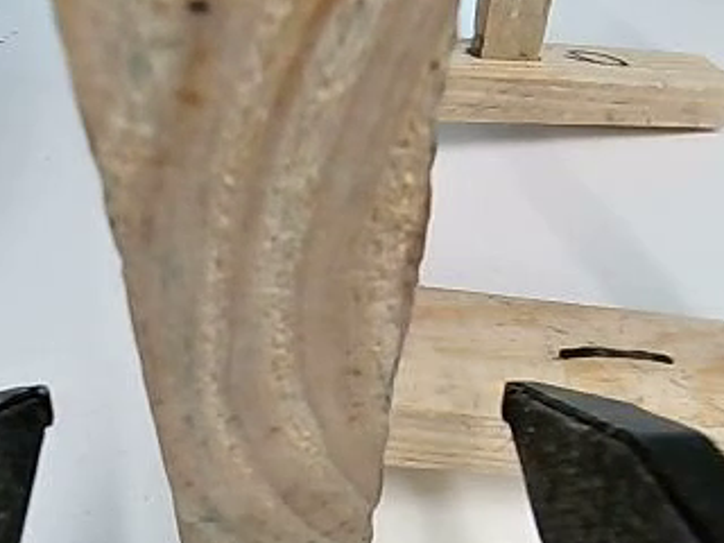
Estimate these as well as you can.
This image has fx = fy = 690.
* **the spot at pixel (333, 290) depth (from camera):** 3in
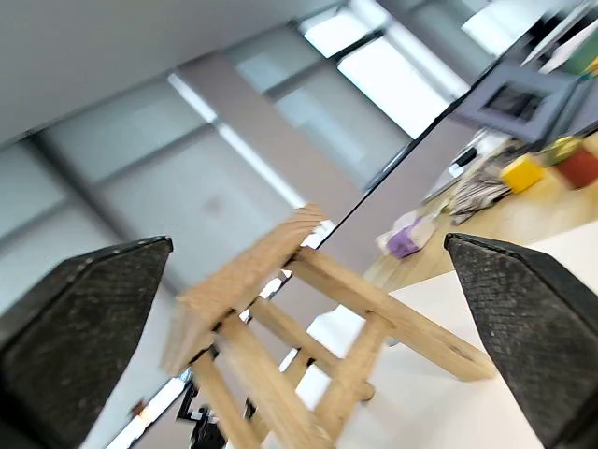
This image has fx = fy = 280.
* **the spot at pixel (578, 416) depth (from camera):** 2in
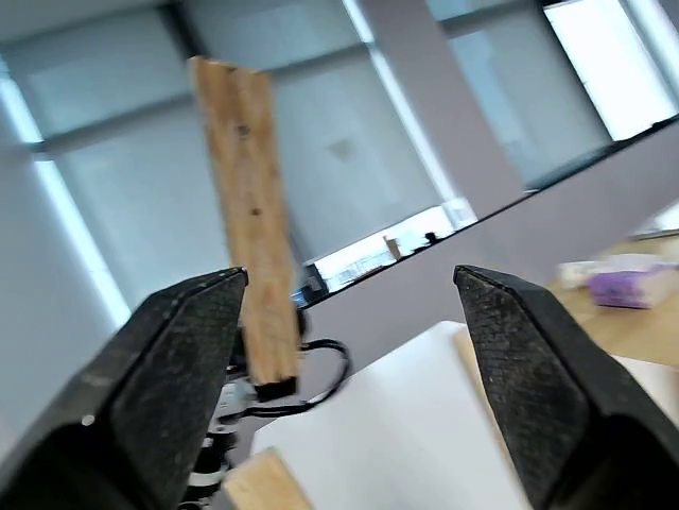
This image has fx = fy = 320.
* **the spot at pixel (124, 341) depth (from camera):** 2in
